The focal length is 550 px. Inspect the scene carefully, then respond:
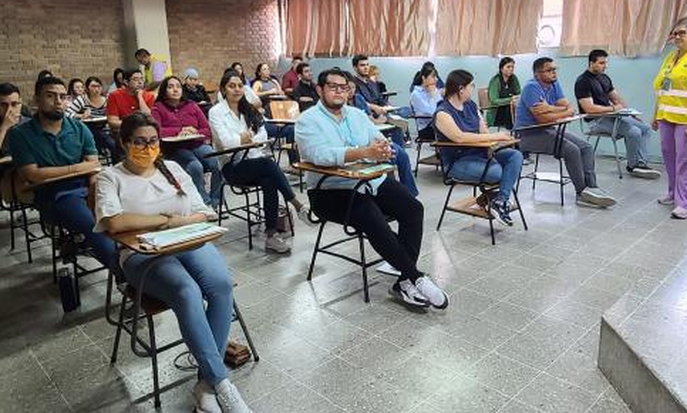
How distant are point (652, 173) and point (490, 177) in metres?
2.70

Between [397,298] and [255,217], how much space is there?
2049 mm

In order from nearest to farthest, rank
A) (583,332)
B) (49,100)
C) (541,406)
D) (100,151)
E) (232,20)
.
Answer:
(541,406) → (583,332) → (49,100) → (100,151) → (232,20)

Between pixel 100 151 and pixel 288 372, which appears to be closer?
pixel 288 372

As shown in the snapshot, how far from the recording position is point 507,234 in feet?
13.7

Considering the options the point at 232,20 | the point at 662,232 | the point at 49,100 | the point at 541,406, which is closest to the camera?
the point at 541,406

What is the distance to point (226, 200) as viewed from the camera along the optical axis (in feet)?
18.5

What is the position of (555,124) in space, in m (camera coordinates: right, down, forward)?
(1.79, -0.69, 4.53)

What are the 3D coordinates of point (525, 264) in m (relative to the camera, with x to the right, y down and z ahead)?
(1.19, 0.37, 3.58)

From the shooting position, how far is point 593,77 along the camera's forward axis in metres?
5.39

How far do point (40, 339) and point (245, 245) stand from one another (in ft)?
5.12

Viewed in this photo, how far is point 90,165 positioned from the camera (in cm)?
330

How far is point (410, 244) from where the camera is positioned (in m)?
3.24

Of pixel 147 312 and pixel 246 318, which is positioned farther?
pixel 246 318

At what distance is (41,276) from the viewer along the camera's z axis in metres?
3.79

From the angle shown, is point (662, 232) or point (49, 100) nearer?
point (49, 100)

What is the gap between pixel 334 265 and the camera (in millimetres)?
3754

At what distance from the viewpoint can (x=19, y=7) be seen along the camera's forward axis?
8106 millimetres

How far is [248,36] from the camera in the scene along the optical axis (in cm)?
1071

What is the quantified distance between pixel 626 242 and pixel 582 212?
0.77m

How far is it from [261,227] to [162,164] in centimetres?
206

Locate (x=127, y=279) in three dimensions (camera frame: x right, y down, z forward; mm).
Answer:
(-919, 306, 2441)

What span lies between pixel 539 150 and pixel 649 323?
2719 mm
